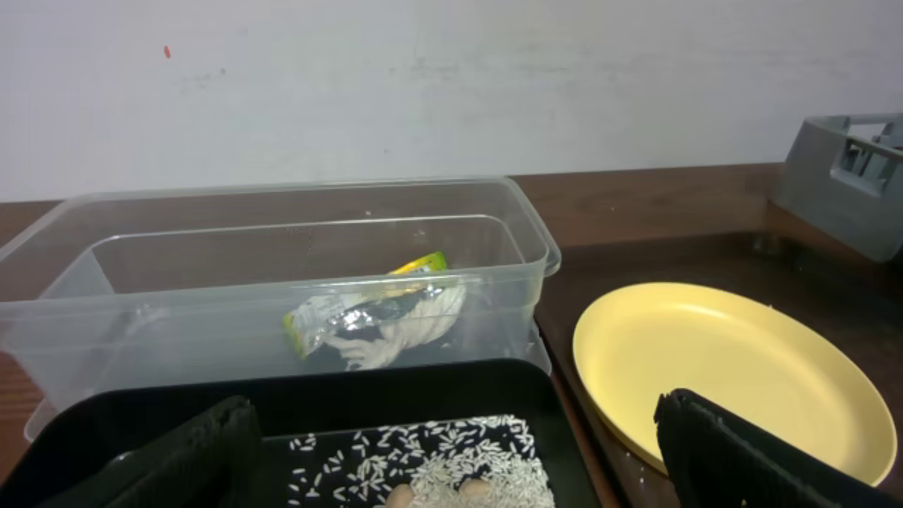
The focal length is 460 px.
Counting only the direction the gripper points, the black tray near column 333, row 404 is ahead of the jaw tips by 13 cm.
Distance from the claw tips to the yellow plate near column 666, row 336 is estimated at 30 cm.
Centering the tool tip on the brown serving tray near column 754, row 265 calls for a sideways translation of 28 cm to the right.
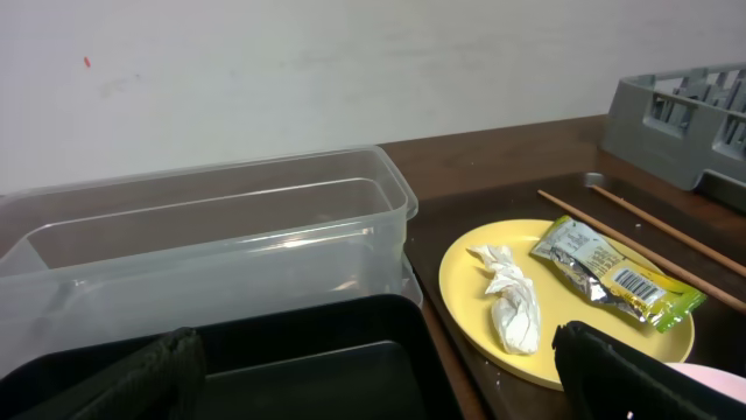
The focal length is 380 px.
Counting only the direction the gripper points, the yellow plate near column 565, row 307 is ahead of the jaw tips by 17 cm.
Distance from the claw tips to the white tissue near column 516, row 316 is estimated at 21 cm.
Centering the tool tip on the yellow plate near column 565, row 307 calls for a sideways translation of 15 cm to the right.
